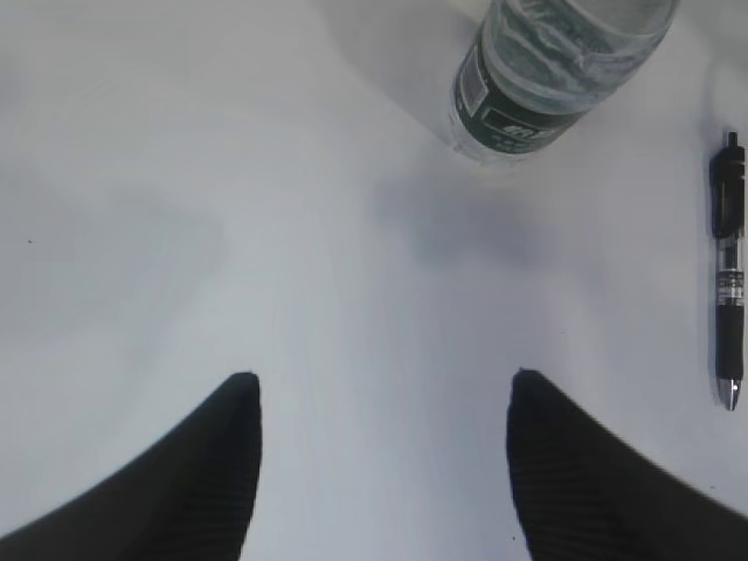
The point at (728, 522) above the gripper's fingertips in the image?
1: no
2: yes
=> 1
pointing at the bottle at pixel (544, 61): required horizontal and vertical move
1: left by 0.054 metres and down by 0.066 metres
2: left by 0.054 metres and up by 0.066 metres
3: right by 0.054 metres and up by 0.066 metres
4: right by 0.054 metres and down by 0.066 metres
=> 3
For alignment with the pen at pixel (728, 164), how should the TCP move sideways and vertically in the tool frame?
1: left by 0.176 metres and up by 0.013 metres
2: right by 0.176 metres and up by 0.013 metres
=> 2
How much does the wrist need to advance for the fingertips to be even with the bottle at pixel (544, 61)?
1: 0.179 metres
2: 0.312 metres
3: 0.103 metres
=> 3
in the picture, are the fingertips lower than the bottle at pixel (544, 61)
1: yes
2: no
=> 1
